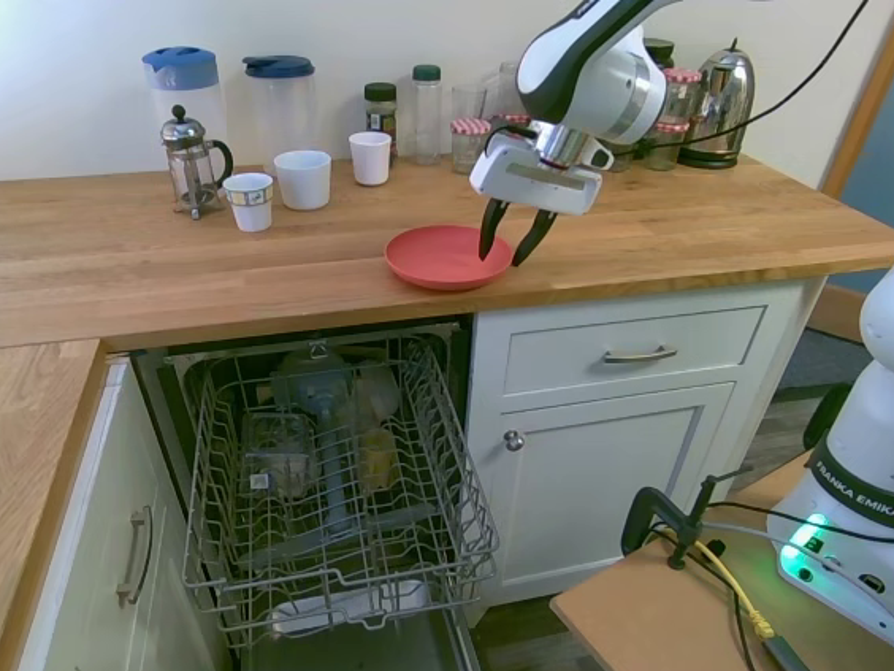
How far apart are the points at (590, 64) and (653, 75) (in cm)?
10.0
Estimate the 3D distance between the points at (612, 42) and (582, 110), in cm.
8.0
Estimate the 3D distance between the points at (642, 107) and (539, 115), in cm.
11.8
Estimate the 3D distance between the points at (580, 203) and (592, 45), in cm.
30.4
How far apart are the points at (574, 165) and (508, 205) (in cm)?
10.4
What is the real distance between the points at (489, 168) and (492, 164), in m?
0.007
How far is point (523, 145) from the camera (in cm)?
83.9
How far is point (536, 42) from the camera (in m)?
0.693
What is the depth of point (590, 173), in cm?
87.9
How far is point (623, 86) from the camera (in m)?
0.693
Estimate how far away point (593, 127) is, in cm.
72.6
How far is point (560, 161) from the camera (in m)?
0.847
